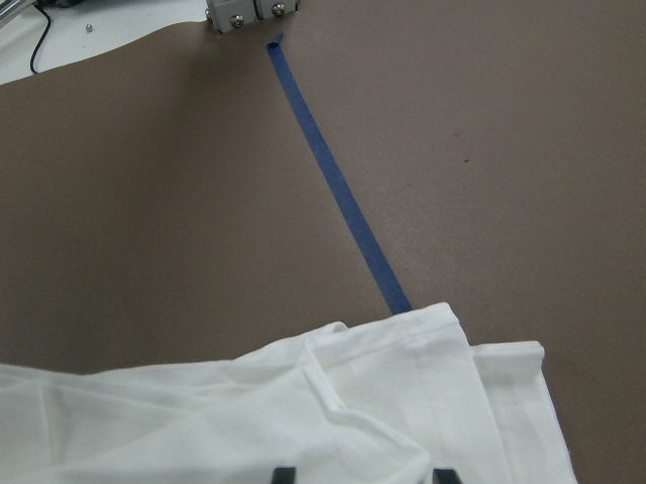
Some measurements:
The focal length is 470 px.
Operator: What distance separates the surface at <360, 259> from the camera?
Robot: 9.5 in.
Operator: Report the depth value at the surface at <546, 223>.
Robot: 9.5 in.
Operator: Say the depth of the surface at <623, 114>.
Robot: 10.9 in.
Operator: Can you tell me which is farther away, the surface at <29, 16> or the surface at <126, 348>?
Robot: The surface at <29, 16>.
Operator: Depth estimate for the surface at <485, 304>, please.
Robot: 8.7 in.
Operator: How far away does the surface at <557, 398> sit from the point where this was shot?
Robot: 7.6 in.
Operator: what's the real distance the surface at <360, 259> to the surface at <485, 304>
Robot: 2.5 in.
